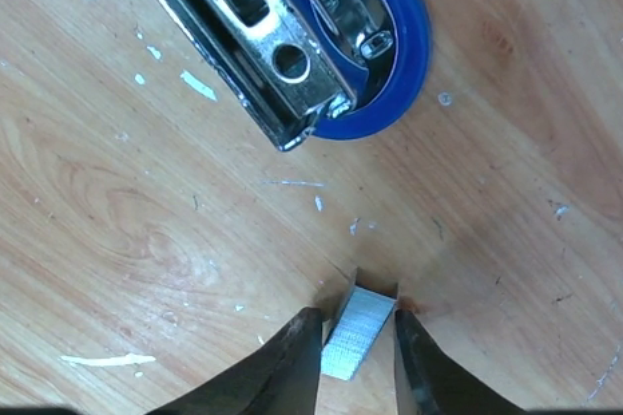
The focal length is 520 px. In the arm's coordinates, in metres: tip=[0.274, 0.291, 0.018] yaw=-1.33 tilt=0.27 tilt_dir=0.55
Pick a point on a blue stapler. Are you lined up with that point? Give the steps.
Blue stapler: pixel (312, 24)
Going straight down, the gripper lands at: (355, 323)
Error right in the picture: about -0.001 m
Error up in the picture: about 0.086 m
Picture right, in the arm's axes = (cos(yaw), sin(yaw)) = (cos(-1.33), sin(-1.33)) = (0.238, -0.971)
Picture up, in the arm's axes = (-sin(yaw), cos(yaw)) = (0.971, 0.238)
Move = error right * picture right + error up * picture up = -0.001 * (0.238, -0.971) + 0.086 * (0.971, 0.238) = (0.083, 0.021) m
Goal = tip + move = (0.274, 0.291) + (0.083, 0.021) = (0.357, 0.312) m
Length of the move = sqrt(0.083^2 + 0.021^2) = 0.086 m
Lined up (within 0.02 m)? 0.086 >= 0.02, so no
